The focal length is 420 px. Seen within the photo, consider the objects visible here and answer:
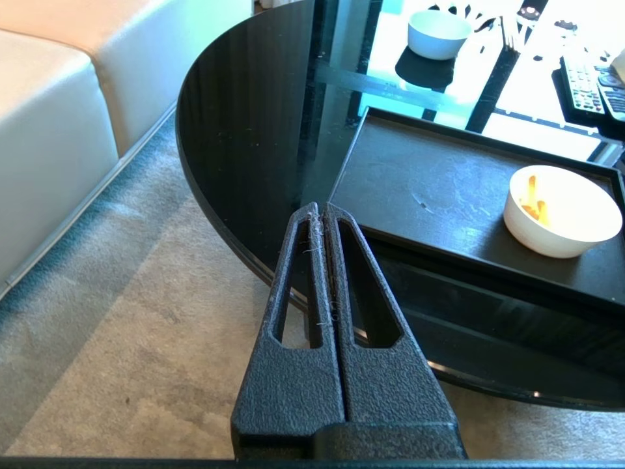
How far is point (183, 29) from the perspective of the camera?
3.449 feet

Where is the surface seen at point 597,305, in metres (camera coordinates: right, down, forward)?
(0.300, 0.075, 0.467)

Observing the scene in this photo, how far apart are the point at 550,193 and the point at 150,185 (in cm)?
93.4

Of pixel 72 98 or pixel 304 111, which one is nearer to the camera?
pixel 304 111

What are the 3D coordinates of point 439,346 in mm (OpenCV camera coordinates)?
(123, 109, 421)

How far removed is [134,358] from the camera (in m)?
0.809

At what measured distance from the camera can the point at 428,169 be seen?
0.590m

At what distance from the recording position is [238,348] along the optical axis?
849 millimetres

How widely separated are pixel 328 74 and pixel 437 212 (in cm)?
34.6

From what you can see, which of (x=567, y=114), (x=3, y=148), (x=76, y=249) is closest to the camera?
(x=3, y=148)

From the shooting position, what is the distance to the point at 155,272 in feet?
3.105

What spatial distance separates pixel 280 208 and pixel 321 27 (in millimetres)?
521

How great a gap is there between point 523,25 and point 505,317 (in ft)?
2.605

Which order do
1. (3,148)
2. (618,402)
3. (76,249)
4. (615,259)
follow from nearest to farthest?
(618,402) < (615,259) < (3,148) < (76,249)

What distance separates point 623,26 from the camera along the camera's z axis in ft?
3.273

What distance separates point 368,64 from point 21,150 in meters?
0.614

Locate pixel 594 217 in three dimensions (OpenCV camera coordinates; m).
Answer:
(0.328, -0.020, 0.517)

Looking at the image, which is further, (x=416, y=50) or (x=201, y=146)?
(x=416, y=50)

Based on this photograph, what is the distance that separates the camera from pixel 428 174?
58.1cm

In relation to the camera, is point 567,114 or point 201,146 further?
point 567,114

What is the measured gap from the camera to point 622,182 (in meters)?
0.591

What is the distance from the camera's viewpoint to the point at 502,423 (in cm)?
81.4

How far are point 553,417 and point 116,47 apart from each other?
1123 millimetres
